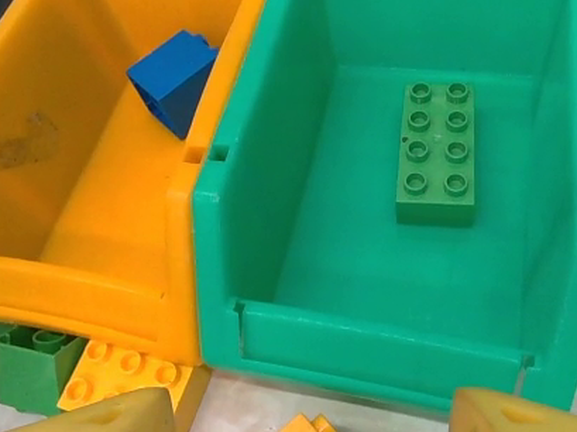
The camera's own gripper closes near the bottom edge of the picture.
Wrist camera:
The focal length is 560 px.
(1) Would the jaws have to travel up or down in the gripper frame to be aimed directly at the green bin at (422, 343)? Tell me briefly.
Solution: Move the gripper down.
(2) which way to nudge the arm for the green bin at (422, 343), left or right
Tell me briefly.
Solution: For the green bin at (422, 343), it's right.
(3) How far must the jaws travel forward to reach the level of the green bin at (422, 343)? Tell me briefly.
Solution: It's 6.9 centimetres.
